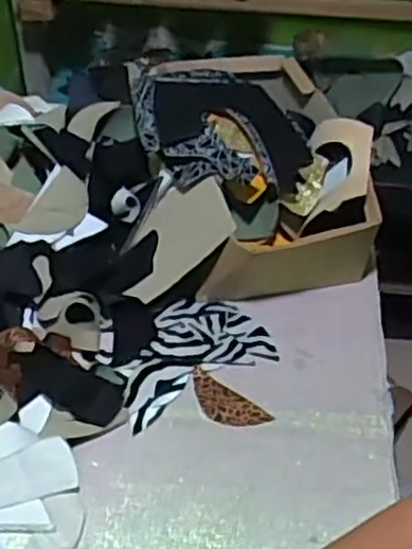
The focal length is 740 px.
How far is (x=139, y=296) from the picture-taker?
0.843m

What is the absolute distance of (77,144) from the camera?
3.046ft

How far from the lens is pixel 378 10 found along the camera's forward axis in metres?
1.199

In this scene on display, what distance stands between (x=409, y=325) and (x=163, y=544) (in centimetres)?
121.5

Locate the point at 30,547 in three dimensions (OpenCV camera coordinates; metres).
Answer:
(-0.156, 0.242, 0.671)

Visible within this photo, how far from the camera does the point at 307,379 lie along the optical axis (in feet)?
2.676

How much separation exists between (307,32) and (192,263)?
0.884 metres

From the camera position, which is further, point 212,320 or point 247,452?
point 212,320

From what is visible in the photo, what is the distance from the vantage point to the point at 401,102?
54.00 inches

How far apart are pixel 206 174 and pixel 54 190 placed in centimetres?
17.9

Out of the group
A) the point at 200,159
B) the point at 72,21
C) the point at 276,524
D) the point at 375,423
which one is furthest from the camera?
the point at 72,21

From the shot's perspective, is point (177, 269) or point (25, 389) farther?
point (177, 269)

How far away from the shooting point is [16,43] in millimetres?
1335

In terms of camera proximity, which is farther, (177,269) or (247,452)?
(177,269)

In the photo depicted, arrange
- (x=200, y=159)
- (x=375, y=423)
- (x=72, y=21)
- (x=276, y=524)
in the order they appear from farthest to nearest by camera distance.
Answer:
(x=72, y=21) → (x=200, y=159) → (x=375, y=423) → (x=276, y=524)

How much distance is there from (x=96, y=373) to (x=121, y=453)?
0.098 m

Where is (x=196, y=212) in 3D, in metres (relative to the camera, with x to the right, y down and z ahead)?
(-0.011, -0.072, 0.864)

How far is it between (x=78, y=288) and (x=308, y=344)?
0.881 ft

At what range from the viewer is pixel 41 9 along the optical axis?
3.868 ft

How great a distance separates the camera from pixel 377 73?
140.6 cm

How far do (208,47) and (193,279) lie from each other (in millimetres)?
853

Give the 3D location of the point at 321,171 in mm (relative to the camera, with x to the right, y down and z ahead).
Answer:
(145, -130, 930)

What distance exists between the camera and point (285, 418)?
78.1cm
